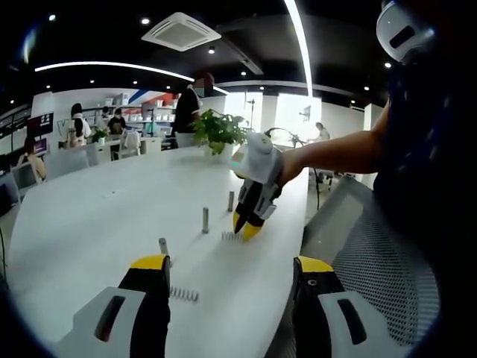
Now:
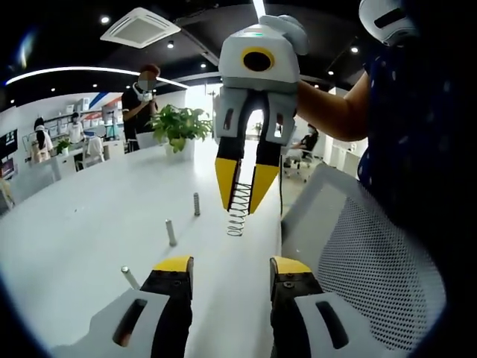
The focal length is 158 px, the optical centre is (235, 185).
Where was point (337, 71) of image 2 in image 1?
[373, 87]
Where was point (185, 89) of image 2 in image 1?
[225, 95]
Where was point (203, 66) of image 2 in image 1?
[243, 73]
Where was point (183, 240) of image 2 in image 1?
[214, 230]
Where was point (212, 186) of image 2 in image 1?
hidden
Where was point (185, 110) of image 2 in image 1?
[227, 116]
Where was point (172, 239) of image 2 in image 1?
[205, 226]
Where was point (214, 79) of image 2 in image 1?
[254, 87]
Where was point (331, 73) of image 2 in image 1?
[367, 89]
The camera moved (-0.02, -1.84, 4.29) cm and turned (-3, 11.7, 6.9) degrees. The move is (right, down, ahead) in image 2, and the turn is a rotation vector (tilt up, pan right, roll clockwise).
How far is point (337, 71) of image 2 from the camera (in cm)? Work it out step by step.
Same point in image 1: (373, 87)
Lens distortion: too large to triangulate
Estimated depth: about 288.0 cm
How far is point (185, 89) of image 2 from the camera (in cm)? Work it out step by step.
Same point in image 1: (225, 95)
Lens distortion: too large to triangulate
Estimated depth: about 487.9 cm
